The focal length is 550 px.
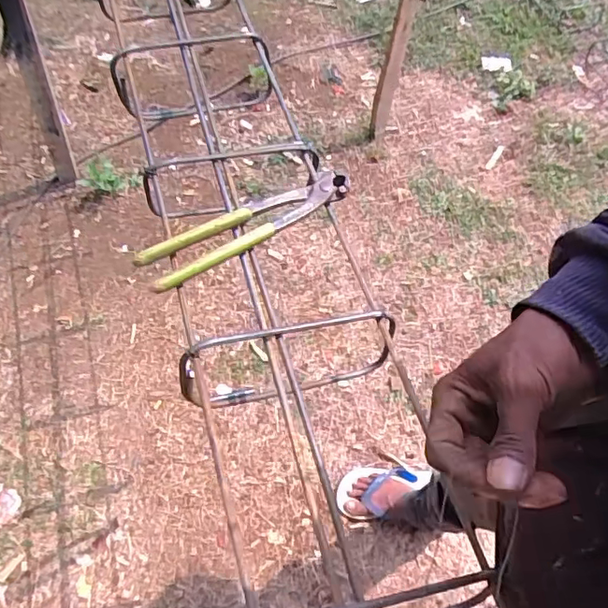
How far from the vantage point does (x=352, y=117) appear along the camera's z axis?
6.127 ft

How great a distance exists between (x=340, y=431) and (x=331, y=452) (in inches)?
2.21

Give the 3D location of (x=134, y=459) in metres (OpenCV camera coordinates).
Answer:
(-0.386, 0.354, 1.260)

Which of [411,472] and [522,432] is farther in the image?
[411,472]

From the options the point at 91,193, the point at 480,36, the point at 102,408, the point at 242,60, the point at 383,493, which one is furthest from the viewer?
the point at 480,36

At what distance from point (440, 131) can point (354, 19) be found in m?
0.68

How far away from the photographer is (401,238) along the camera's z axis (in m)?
1.61

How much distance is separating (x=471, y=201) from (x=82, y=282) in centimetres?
116.1

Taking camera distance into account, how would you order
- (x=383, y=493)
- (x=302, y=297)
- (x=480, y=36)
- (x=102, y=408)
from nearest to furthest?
(x=383, y=493), (x=102, y=408), (x=302, y=297), (x=480, y=36)

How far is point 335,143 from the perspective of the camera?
180.8 centimetres

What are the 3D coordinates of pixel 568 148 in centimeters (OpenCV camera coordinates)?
(88.9, -52.4, 186.6)

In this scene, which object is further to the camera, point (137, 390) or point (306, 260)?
point (306, 260)

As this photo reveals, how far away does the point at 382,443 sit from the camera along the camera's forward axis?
4.220 ft

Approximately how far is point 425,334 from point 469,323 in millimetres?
123

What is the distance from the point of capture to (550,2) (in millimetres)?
2305

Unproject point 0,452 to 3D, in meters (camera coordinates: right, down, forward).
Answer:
(-0.679, 0.332, 1.241)

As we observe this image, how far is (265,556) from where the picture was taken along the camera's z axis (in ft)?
3.78

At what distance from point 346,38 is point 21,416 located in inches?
69.04

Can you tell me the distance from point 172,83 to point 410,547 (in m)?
1.75

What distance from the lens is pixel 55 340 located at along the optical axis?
1377mm

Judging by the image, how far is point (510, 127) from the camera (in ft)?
6.33

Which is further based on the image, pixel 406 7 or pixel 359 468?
pixel 406 7

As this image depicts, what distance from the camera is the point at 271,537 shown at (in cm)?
117.1
